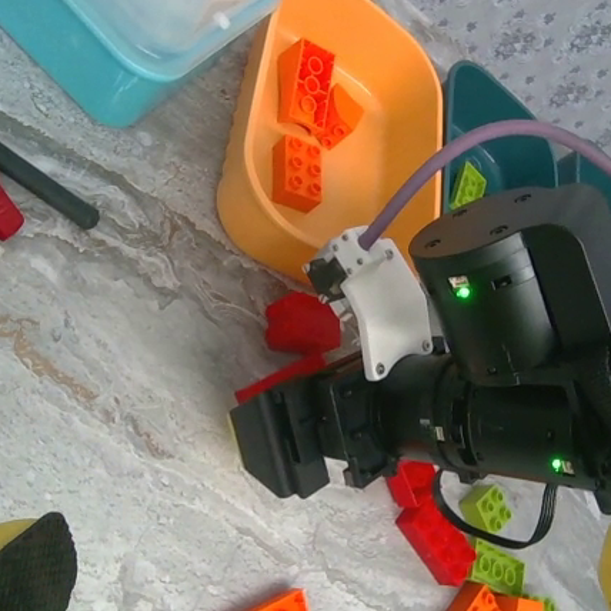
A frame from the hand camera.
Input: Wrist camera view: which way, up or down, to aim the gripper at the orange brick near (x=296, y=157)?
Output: Up.
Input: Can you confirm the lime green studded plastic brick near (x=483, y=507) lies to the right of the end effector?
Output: Yes.
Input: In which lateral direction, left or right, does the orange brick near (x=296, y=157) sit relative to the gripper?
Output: Left.
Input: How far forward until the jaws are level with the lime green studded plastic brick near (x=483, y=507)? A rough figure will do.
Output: About 275 millimetres.
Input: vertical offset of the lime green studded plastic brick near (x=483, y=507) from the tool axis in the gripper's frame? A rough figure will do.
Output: 238 millimetres down.
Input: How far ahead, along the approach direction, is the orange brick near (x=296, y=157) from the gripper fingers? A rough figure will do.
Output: About 356 millimetres.
